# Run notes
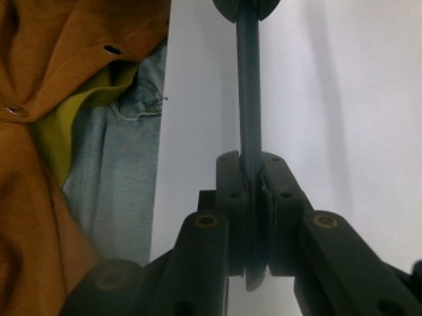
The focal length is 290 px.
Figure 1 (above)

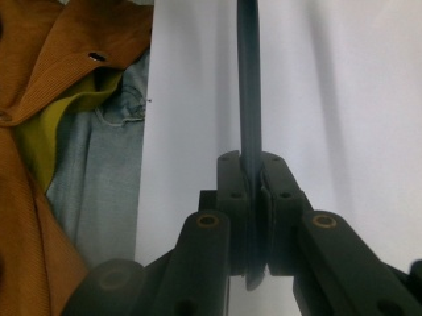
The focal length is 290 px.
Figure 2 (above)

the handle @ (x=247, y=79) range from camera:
9.0 cm
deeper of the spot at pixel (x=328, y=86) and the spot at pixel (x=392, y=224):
the spot at pixel (x=328, y=86)
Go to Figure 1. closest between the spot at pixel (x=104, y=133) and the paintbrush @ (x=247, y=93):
the paintbrush @ (x=247, y=93)
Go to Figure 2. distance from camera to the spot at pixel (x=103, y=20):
30.4 cm
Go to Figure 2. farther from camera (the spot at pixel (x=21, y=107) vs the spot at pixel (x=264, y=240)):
the spot at pixel (x=21, y=107)
